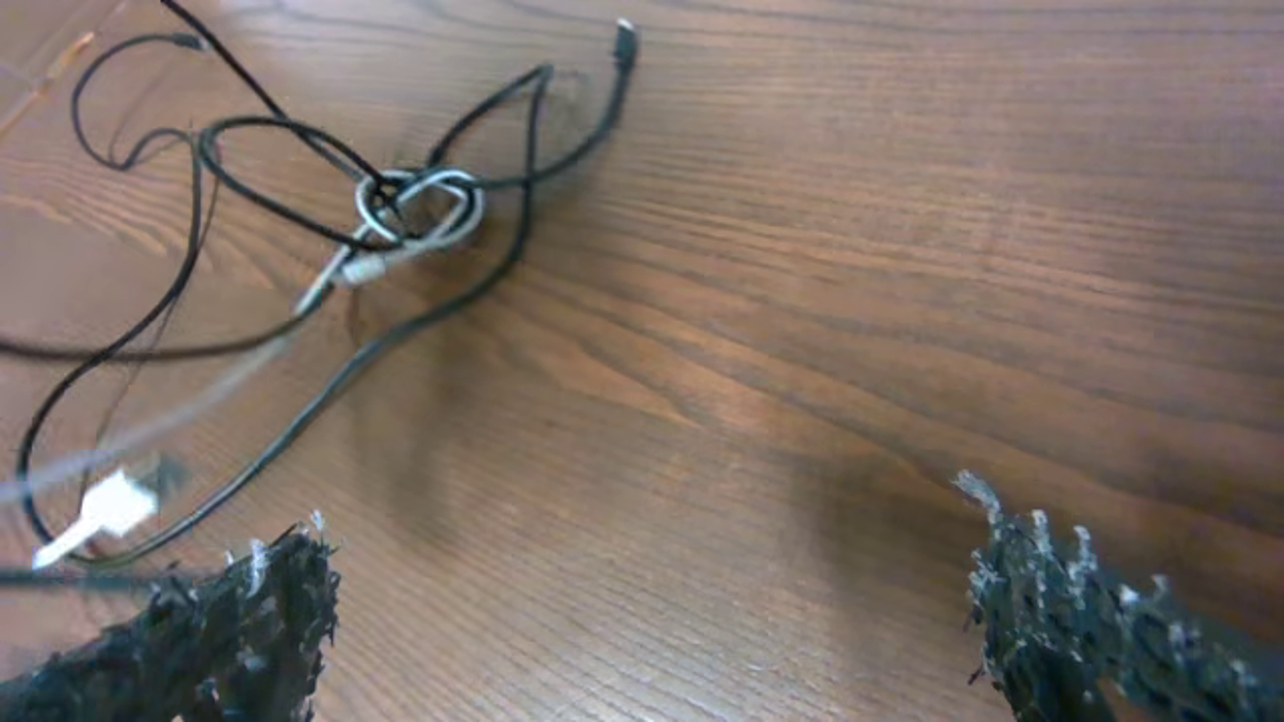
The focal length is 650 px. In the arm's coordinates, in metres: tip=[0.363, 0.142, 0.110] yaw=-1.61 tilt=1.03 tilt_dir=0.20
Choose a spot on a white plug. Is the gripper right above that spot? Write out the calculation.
White plug: at (117, 504)
Where the gripper would land: (781, 678)
Offset right in the image ≈ -0.333 m
Offset up in the image ≈ 0.089 m
Image right, in the arm's axes = (cos(yaw), sin(yaw)) = (cos(-1.61), sin(-1.61)) = (-0.039, -0.999)
Image up, in the arm's axes = (-sin(yaw), cos(yaw)) = (0.999, -0.039)
Move = offset right * image right + offset up * image up = -0.333 * (-0.039, -0.999) + 0.089 * (0.999, -0.039) = (0.102, 0.329) m
New position = tip + move = (0.363, 0.142) + (0.102, 0.329) = (0.465, 0.471) m
Distance to move = sqrt(0.102^2 + 0.329^2) = 0.344 m
Lined up (within 0.02 m)? 0.344 >= 0.02, so no
